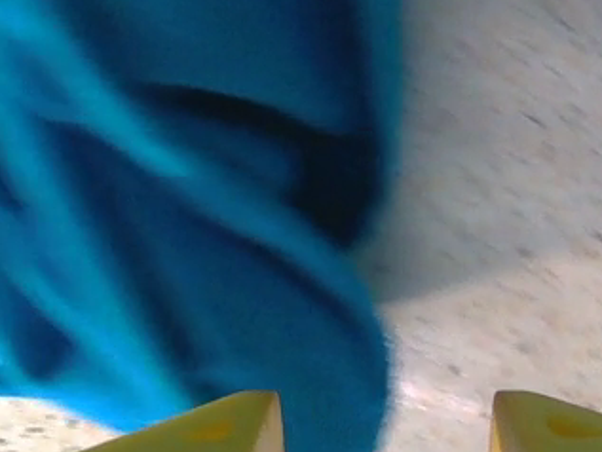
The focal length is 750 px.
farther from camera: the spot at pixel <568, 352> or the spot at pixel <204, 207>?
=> the spot at pixel <568, 352>
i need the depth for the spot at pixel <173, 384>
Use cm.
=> 16.5 centimeters
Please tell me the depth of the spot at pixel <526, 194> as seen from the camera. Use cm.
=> 20.1 centimeters
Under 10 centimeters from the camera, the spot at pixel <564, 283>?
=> nope
